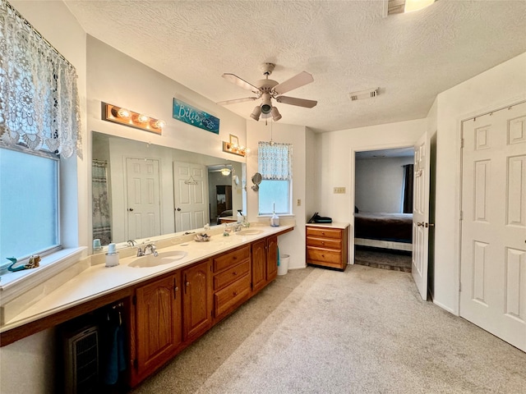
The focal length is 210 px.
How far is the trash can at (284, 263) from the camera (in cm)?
347.5
